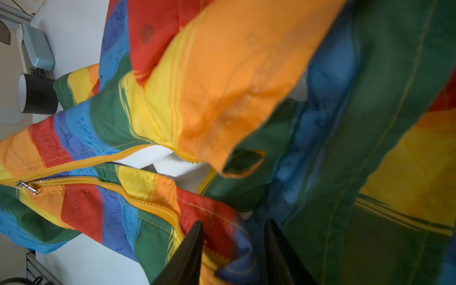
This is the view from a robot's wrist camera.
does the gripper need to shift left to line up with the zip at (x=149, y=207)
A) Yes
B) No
A) Yes

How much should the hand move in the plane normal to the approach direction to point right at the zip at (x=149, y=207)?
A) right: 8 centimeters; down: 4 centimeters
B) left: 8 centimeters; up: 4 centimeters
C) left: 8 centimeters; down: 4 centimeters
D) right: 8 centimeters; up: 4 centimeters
C) left: 8 centimeters; down: 4 centimeters

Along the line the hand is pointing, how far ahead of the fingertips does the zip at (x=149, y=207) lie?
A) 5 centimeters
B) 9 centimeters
A) 5 centimeters

